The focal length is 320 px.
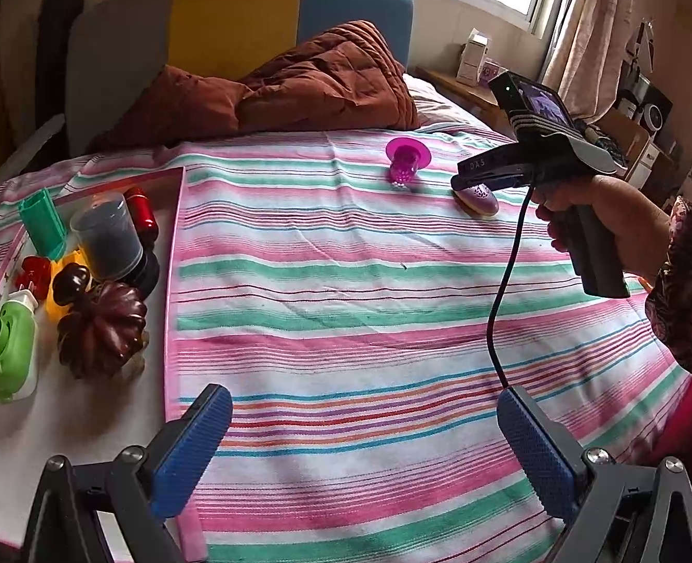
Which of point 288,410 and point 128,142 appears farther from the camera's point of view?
point 128,142

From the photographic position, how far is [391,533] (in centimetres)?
11.5

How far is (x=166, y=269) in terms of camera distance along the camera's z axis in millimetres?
208

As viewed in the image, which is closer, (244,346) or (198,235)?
(244,346)

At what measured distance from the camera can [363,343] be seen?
196mm

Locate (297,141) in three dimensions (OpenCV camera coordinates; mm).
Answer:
(-66, -187, 396)

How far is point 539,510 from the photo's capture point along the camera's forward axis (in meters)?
0.121

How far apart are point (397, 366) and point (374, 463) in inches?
2.48

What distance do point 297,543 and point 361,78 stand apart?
59.1 centimetres

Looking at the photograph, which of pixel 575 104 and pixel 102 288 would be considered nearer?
pixel 102 288

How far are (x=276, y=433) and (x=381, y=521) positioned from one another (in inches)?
2.70

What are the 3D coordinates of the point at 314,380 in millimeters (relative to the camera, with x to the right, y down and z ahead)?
(-18, 55, 172)

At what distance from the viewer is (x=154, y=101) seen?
1.006ft

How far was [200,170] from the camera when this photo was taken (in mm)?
302

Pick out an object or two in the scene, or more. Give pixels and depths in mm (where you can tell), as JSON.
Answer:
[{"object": "dark pumpkin", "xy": [102, 332], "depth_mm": 127}, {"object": "pink-rimmed white tray", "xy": [172, 293]}, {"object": "clear cup", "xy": [108, 236]}]

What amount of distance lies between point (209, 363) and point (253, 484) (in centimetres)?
7.3

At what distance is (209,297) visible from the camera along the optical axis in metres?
0.198

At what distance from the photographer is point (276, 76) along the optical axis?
46.8cm
